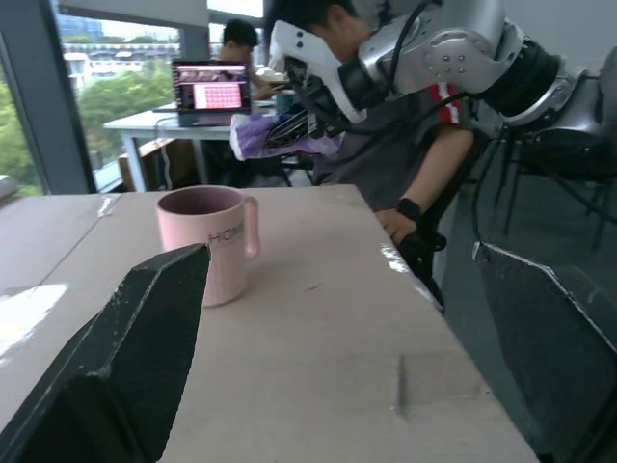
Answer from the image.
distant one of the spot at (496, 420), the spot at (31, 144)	the spot at (31, 144)
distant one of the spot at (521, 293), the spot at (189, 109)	the spot at (189, 109)
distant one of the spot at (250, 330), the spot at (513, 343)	the spot at (250, 330)
